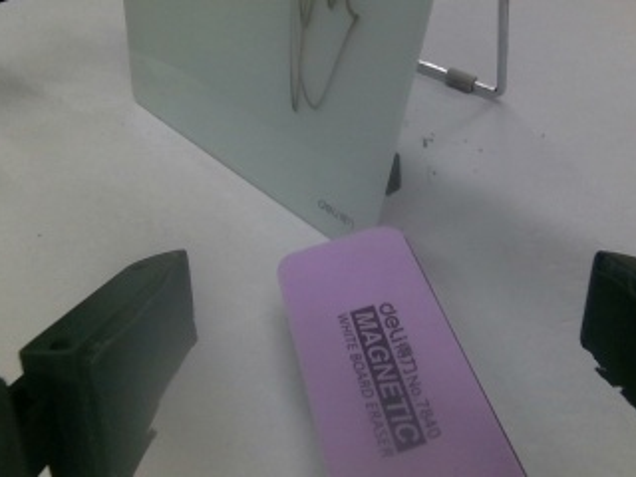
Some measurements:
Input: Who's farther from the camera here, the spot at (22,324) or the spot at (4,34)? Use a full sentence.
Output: Looking at the spot at (22,324) and the spot at (4,34), the one further back is the spot at (4,34).
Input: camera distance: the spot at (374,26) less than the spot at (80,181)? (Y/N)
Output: Y
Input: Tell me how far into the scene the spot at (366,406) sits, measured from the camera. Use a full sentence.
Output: From where the picture was taken, the spot at (366,406) is about 4.9 inches away.
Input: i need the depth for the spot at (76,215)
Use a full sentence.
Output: Seen from the camera, the spot at (76,215) lies at a depth of 9.3 inches.
